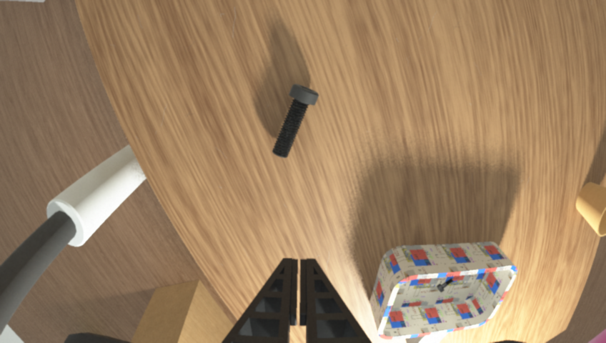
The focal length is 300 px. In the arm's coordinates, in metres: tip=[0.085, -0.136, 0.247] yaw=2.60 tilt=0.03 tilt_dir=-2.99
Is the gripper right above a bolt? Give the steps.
Bolt: pixel (294, 118)
Going straight down, the gripper lands at: (296, 125)
Error right in the picture ≈ -0.002 m
Error up in the picture ≈ 0.009 m
Picture right, in the arm's axes = (cos(yaw), sin(yaw)) = (cos(2.60), sin(2.60)) = (-0.857, 0.516)
Picture up, in the arm's axes = (-sin(yaw), cos(yaw)) = (-0.516, -0.857)
Move = error right × picture right + error up × picture up = -0.002 × (-0.857, 0.516) + 0.009 × (-0.516, -0.857) = (-0.003, -0.009) m
Target = tip + move = (0.085, -0.136) + (-0.003, -0.009) = (0.082, -0.145) m
Length of the move = √((-0.003)² + (-0.009)²) = 0.009 m
Lined up (within 0.02 m)? 0.009 < 0.02, so yes
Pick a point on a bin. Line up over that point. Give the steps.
Bin: pixel (424, 295)
Going straight down, the gripper lands at: (296, 125)
Error right in the picture ≈ 0.223 m
Error up in the picture ≈ -0.294 m
Picture right, in the arm's axes = (cos(yaw), sin(yaw)) = (cos(2.60), sin(2.60)) = (-0.857, 0.516)
Picture up, in the arm's axes = (-sin(yaw), cos(yaw)) = (-0.516, -0.857)
Move = error right × picture right + error up × picture up = 0.223 × (-0.857, 0.516) + (-0.294) × (-0.516, -0.857) = (-0.039, 0.367) m
Target = tip + move = (0.085, -0.136) + (-0.039, 0.367) = (0.046, 0.231) m
Length of the move = √((-0.039)² + 0.367²) = 0.369 m
Lined up already (within 0.02 m)? 0.369 ≥ 0.02, so no
